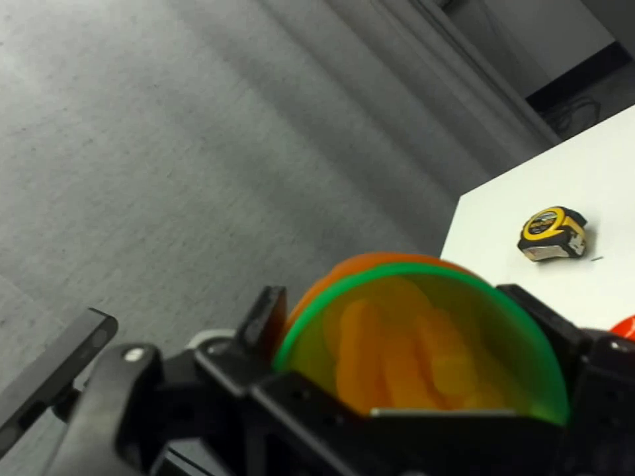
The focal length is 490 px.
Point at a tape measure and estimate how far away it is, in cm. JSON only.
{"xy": [553, 233], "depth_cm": 63.8}
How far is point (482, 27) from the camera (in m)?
2.971
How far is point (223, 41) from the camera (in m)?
1.462
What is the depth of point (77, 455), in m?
0.083
